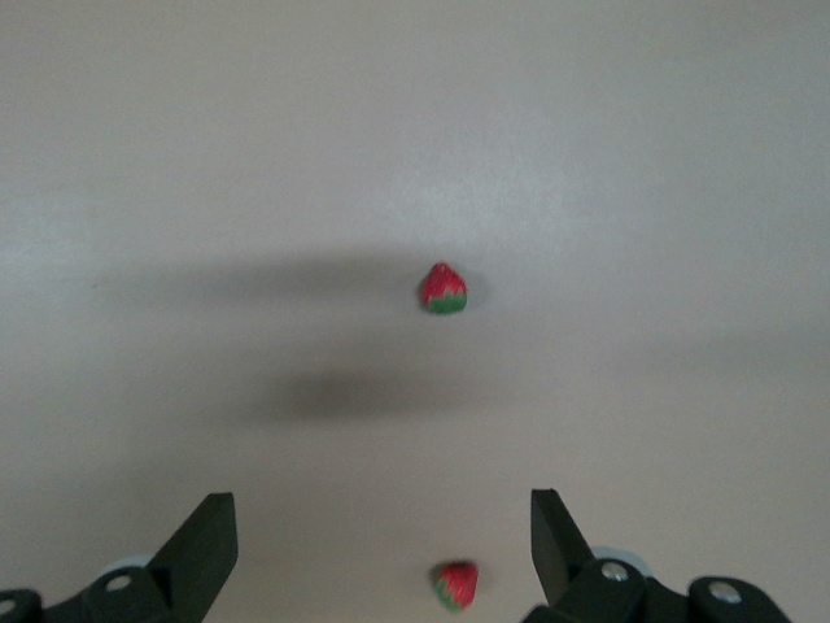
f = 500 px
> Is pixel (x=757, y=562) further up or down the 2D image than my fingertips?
In the 2D image, pixel (x=757, y=562) appears further down.
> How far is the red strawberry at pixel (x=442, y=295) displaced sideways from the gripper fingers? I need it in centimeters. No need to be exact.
It's 3 cm right.
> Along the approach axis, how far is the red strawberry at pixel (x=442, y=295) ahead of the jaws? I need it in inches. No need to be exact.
7 in or so.
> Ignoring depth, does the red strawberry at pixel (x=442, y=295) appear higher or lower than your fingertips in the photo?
In the photo, the red strawberry at pixel (x=442, y=295) appears higher than the fingertips.
